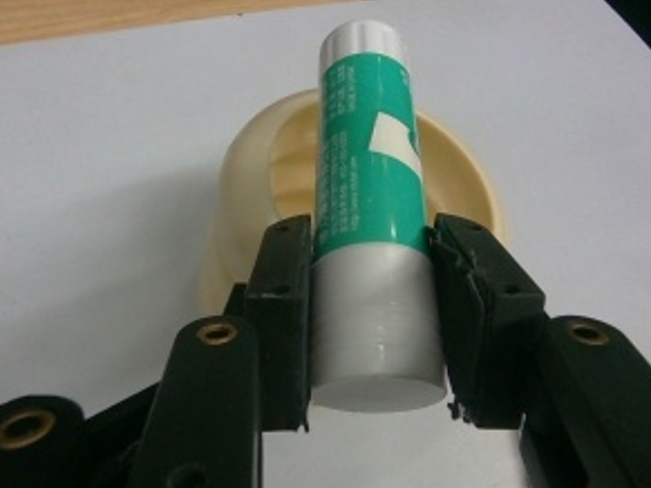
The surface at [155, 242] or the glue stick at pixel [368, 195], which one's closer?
I'd say the glue stick at pixel [368, 195].
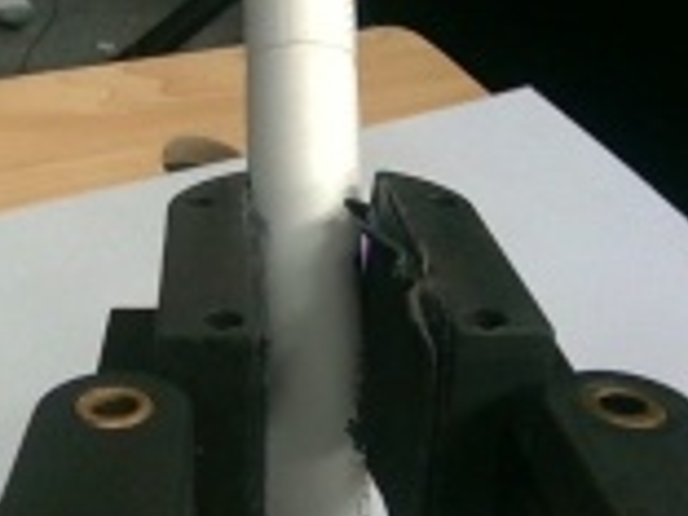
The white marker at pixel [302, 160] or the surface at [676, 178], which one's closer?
I'd say the white marker at pixel [302, 160].
